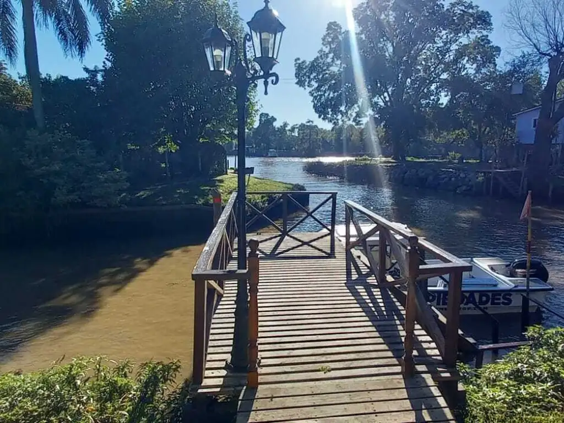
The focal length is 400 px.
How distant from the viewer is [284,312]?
16.2 ft

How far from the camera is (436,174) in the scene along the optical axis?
3025cm

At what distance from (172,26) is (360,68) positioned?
25.7 m

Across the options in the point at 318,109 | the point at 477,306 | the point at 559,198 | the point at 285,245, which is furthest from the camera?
the point at 318,109

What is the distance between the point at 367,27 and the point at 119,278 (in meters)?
36.7

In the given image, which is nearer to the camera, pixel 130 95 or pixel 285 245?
pixel 285 245

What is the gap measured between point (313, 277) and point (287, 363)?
2.60 metres

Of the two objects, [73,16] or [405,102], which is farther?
[405,102]

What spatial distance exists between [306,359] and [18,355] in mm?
4687

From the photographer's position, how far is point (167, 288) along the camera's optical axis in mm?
8727

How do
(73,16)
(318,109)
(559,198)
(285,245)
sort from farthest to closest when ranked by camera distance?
(318,109)
(559,198)
(73,16)
(285,245)

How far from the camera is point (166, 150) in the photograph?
901 inches

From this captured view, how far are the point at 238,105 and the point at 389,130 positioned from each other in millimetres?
40685

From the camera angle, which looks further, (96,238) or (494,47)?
(494,47)

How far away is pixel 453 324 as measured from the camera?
3.55 metres

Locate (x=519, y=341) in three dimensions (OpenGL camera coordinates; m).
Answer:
(3.57, -1.96, -6.09)

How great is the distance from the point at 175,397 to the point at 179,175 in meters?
20.9

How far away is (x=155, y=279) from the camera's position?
9.37 metres

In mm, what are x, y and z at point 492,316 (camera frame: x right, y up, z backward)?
(3447, -1726, -6617)

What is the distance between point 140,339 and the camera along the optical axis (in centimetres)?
641

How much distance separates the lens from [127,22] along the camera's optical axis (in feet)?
61.2

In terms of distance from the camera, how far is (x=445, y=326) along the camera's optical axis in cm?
389

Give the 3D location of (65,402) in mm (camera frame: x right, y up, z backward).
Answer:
(-1495, -1320, -2797)
